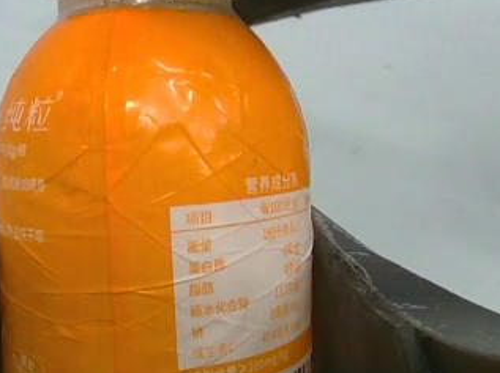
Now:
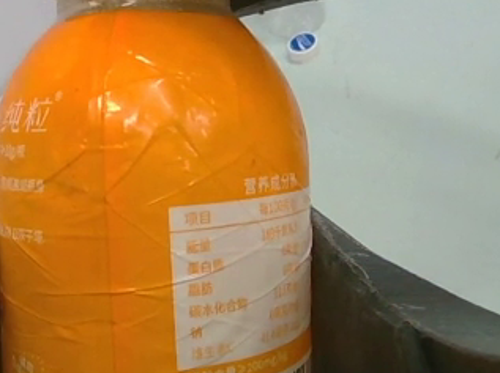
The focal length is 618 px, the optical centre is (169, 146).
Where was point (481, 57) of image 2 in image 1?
[336, 68]
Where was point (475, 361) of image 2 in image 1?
on the gripper
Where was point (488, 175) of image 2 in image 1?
[348, 171]
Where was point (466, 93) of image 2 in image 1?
[325, 99]
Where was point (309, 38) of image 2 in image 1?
hidden
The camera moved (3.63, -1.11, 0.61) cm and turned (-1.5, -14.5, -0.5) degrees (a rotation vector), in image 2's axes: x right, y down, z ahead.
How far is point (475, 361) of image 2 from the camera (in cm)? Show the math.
Same point in image 1: it moves with the camera, so can't triangulate
Estimated depth ≈ 6.2 cm
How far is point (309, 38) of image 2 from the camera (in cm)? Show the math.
Same point in image 1: hidden, so can't triangulate
Estimated depth ≈ 59.7 cm
